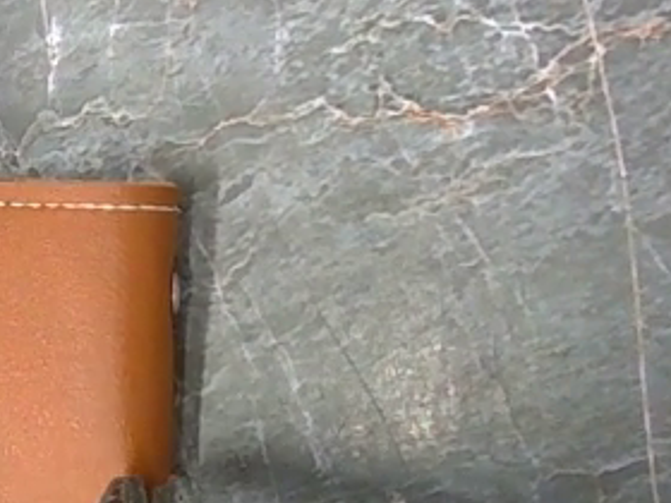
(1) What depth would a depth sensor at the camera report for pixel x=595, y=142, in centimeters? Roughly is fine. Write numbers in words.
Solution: thirteen centimetres
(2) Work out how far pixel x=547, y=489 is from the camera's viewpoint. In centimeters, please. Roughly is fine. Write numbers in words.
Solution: thirteen centimetres
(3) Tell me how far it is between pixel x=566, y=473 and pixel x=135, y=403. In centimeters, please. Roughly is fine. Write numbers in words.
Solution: six centimetres
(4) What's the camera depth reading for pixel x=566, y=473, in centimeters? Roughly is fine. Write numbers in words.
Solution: thirteen centimetres
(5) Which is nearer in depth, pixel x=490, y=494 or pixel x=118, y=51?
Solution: pixel x=490, y=494
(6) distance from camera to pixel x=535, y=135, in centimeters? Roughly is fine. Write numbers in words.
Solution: thirteen centimetres
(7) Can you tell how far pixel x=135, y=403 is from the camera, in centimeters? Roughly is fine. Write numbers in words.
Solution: fifteen centimetres
